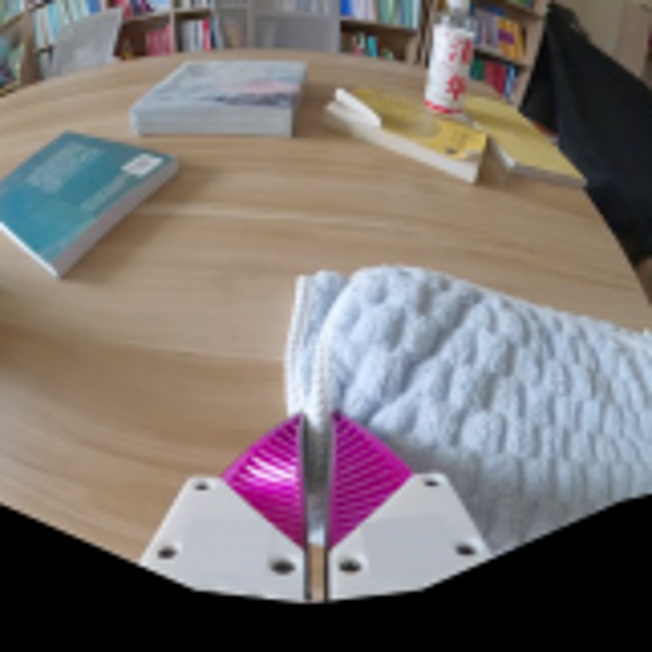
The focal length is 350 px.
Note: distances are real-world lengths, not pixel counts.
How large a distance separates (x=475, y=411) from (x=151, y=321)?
0.707 ft

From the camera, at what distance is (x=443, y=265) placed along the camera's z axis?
28.9cm

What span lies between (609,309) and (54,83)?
1.24 meters

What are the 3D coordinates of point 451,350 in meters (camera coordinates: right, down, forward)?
(0.074, 0.016, 0.199)

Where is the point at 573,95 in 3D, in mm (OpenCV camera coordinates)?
(1171, -996, 1039)

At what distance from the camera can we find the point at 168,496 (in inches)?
6.64

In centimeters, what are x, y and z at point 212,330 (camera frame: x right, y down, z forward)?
(-7.6, 0.4, 23.1)

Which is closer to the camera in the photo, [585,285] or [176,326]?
[176,326]

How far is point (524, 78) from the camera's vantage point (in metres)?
1.28

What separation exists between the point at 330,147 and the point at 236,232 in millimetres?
179

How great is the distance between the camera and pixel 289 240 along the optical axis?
11.19 inches

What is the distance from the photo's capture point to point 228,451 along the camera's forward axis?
0.622ft

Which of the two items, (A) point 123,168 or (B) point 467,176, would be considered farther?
(B) point 467,176

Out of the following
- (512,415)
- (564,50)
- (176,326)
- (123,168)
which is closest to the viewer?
(512,415)

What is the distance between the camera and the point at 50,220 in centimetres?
24.6

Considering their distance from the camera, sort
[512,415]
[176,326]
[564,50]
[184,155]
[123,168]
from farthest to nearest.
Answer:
[564,50], [184,155], [123,168], [176,326], [512,415]

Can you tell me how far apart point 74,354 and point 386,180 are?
335 millimetres

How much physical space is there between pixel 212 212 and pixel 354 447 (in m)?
0.25

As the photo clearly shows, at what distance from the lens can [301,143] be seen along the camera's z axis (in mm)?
376

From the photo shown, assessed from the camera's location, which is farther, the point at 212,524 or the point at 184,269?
the point at 184,269

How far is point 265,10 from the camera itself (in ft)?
2.66

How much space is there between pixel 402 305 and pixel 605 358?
0.18m

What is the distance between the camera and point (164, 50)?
1.25 metres
